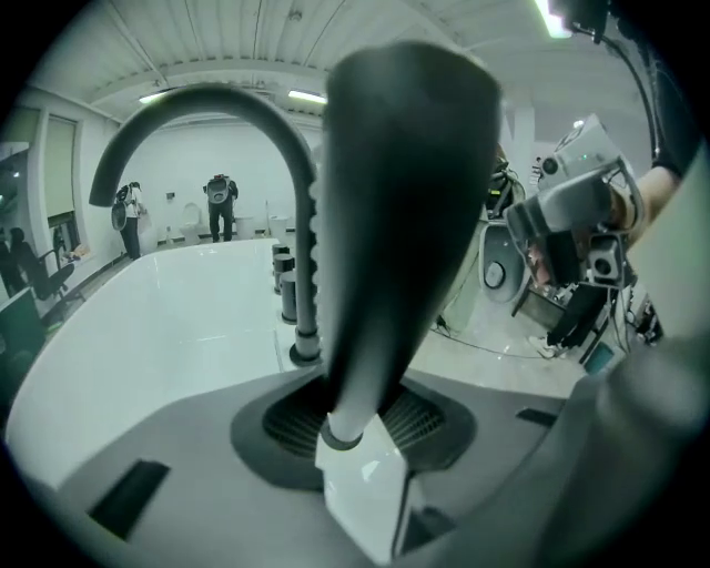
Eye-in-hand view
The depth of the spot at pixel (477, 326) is 4.1 feet.
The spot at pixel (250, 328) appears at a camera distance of 2.4 feet.
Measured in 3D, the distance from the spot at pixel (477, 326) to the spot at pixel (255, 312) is 5.5 feet.
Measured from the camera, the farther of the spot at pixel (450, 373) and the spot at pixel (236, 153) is the spot at pixel (236, 153).
